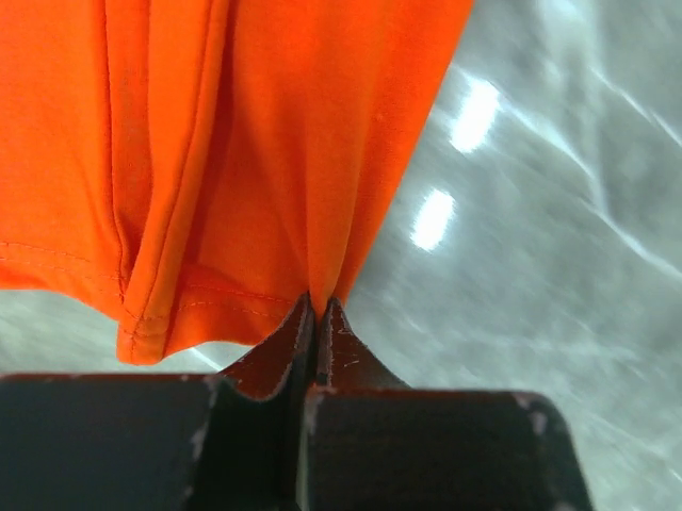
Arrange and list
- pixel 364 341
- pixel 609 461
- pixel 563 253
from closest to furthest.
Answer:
pixel 563 253 → pixel 364 341 → pixel 609 461

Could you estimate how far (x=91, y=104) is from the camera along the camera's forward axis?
12.2 centimetres

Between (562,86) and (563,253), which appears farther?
(563,253)

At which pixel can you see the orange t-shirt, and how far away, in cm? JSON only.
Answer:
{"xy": [245, 160], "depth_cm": 13.1}

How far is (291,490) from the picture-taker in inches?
2.91

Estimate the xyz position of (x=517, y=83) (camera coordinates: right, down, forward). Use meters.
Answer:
(0.051, -0.050, 0.118)

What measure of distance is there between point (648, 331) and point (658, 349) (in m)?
0.011

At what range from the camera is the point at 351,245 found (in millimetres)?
141

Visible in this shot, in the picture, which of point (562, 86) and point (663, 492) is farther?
point (663, 492)

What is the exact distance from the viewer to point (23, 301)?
160mm

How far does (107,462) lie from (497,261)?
13.7 centimetres

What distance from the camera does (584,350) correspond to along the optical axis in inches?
6.51

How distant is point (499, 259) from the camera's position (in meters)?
0.146

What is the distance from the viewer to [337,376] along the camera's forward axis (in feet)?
0.259

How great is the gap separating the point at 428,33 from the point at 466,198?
0.051m

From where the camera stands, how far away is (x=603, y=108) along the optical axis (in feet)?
0.395

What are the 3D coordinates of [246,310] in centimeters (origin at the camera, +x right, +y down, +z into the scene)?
(-3.4, 1.9, 15.3)
